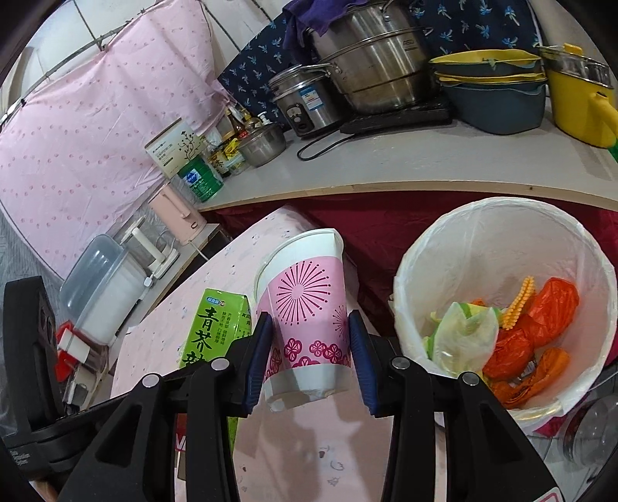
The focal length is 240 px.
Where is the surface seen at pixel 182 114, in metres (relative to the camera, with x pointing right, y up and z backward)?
(-0.657, 0.742, -0.932)

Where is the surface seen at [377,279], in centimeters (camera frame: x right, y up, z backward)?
(22.2, -6.7, -77.6)

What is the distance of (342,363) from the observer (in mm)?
104

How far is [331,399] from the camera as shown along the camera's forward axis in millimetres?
192

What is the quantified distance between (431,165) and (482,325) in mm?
240

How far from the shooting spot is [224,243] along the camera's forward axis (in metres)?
0.852

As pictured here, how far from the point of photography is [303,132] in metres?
0.724

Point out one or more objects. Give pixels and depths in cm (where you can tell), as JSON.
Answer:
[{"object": "bin", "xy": [502, 216], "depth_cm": 22.4}, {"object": "pink-and-white paper cup", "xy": [305, 309], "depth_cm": 11.2}, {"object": "yellow kettle", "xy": [579, 104]}]

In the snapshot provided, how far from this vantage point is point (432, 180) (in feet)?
0.937

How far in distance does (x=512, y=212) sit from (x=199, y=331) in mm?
361

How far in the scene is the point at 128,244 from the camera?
0.741 metres

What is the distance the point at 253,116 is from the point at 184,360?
4.129 ft

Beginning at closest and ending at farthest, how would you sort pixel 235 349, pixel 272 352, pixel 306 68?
pixel 235 349 → pixel 272 352 → pixel 306 68

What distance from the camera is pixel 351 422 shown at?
16.7cm

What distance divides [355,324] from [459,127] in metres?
0.465

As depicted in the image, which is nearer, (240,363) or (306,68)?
(240,363)

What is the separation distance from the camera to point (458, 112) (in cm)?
34.6

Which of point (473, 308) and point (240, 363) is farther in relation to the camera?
point (473, 308)
